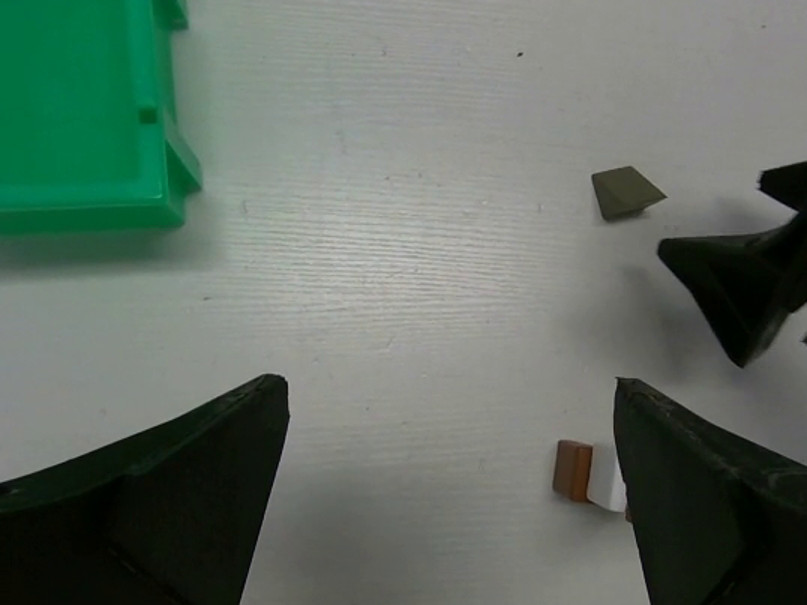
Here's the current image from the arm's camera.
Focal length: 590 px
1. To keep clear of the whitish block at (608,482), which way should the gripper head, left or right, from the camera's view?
left
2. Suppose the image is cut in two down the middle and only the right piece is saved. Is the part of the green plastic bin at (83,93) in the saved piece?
no
